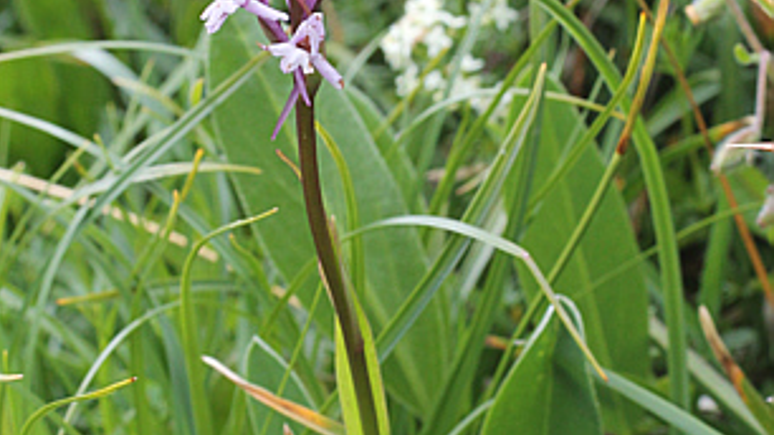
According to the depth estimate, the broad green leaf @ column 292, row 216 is 11 inches from the camera.
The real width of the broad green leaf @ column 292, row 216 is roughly 1 inch.
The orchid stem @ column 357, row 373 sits 9 inches from the camera.
